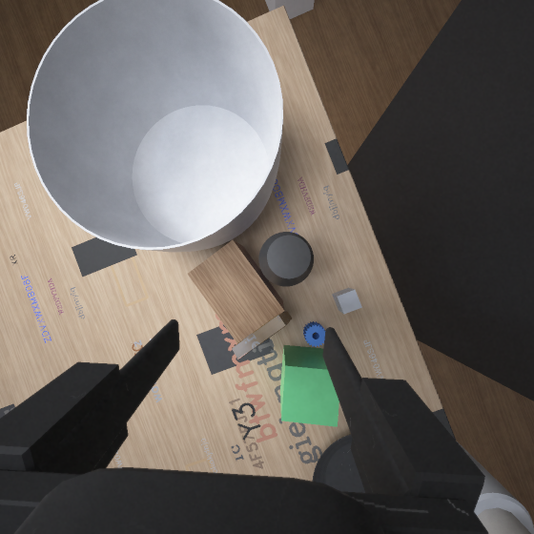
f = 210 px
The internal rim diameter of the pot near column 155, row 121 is 21.4 centimetres.
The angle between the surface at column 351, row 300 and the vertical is 90°.
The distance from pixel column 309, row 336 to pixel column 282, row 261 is 15.5 centimetres.
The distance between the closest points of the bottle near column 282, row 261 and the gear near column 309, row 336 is 6.4 centimetres.
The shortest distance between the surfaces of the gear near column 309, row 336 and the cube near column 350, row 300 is 3.0 centimetres.
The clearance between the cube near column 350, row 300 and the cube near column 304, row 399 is 5.4 centimetres.
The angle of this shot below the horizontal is 87°.
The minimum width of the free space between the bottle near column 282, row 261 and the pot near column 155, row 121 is 2.8 centimetres.
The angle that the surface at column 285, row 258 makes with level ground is 0°.
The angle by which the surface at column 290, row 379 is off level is 0°.
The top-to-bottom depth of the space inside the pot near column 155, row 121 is 10.8 centimetres.
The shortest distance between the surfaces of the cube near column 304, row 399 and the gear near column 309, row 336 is 0.8 centimetres.
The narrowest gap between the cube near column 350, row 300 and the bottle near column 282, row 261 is 5.3 centimetres.
